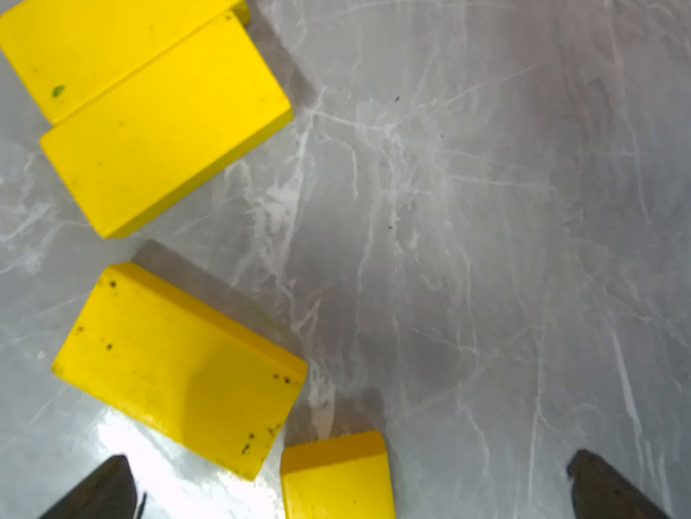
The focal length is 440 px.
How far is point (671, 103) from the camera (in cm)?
14.5
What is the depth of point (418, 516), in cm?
13.7
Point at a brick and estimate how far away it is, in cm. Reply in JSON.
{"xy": [179, 369], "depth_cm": 11.6}
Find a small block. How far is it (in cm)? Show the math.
Pixel: (343, 514)
Edges: (285, 518), (394, 503)
Apparent size = √((394 - 285)² + (518 - 503)²) = 110 px
True size ≈ 3.0 cm
Depth = focal length · true size / apparent size = 440 · 3.0 / 110 = 12.0 cm
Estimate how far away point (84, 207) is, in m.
0.12
